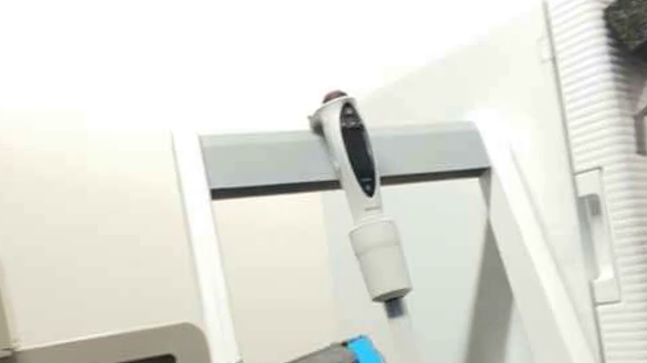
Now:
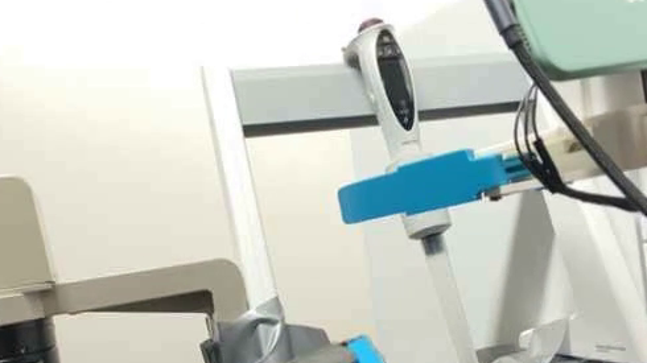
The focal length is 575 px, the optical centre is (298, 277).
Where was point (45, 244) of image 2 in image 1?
[7, 310]
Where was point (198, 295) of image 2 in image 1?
[161, 359]
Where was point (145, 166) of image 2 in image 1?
[119, 212]
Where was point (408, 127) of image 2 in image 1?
[370, 194]
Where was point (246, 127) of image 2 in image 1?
[214, 190]
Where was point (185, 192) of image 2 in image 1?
[159, 237]
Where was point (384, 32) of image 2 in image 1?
[347, 104]
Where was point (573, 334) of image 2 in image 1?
out of view
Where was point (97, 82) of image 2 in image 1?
[72, 129]
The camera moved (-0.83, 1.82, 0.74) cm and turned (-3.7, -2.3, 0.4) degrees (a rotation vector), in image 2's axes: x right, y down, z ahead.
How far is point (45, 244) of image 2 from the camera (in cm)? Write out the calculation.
Same point in image 1: (7, 310)
Lens distortion: small
Without the rotation = (7, 310) rotated by (3.7, 2.3, -0.4) degrees = (36, 274)
Disparity in y = 274 - 244 = 30 px
Pixels from centre = 274 - 277 = -3 px
Depth = (focal length × move down - pixels from centre × move ahead) / disparity = (575 × 1.82 - (-3) × 0.74) / 30 = (1046.5 - (-2.22)) / 30 = 1048.72 / 30 = 35.0 cm
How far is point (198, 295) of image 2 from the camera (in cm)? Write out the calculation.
Same point in image 1: (161, 359)
Lens distortion: small
Without the rotation = (161, 359) rotated by (3.7, 2.3, -0.4) degrees = (186, 322)
Disparity in y = 322 - 295 = 27 px
Pixels from centre = 322 - 277 = 45 px
Depth = (focal length × move down - pixels from centre × move ahead) / disparity = (575 × 1.82 - 45 × 0.74) / 27 = (1046.5 - 33.3) / 27 = 1013.2 / 27 = 37.5 cm
